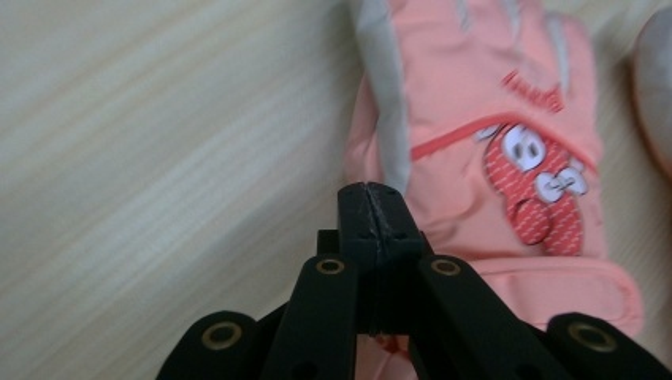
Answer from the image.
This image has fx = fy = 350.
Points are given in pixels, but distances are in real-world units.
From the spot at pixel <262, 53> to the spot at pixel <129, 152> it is 7 cm.
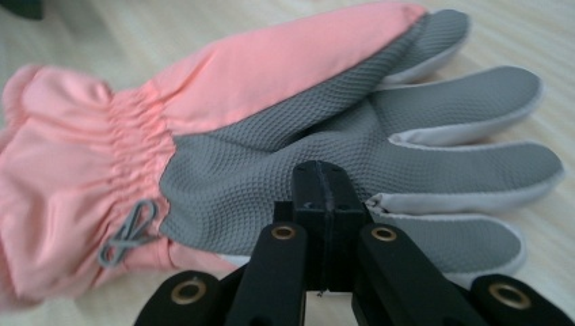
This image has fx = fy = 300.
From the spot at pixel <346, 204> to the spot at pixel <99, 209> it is 11 cm.
